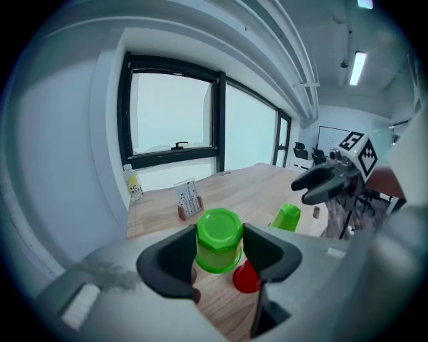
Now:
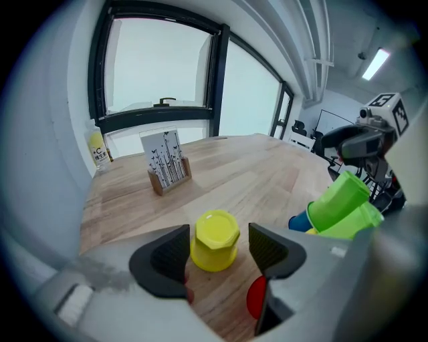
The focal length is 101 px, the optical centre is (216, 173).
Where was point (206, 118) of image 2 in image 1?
[214, 155]
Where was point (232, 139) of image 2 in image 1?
[234, 174]
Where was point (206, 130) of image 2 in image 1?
[213, 166]
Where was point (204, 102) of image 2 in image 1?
[210, 142]
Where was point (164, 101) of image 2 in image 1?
[179, 145]
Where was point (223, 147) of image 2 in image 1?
[227, 182]
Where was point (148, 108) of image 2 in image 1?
[167, 151]
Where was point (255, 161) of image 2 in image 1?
[251, 193]
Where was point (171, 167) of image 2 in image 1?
[191, 202]
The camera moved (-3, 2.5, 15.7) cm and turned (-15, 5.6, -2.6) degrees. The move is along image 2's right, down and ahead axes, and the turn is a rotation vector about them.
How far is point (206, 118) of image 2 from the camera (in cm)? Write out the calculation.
In image 1: (214, 155)
Lens distortion: too large to triangulate
Depth ≈ 84.6 cm
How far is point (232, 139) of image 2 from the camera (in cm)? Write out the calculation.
In image 1: (234, 174)
Lens distortion: small
Without the rotation = (234, 174) rotated by (15, -5.6, 2.6) degrees = (225, 148)
Parallax in y = 148 - 139 = 9 px, too small to triangulate
Depth ≈ 66.4 cm
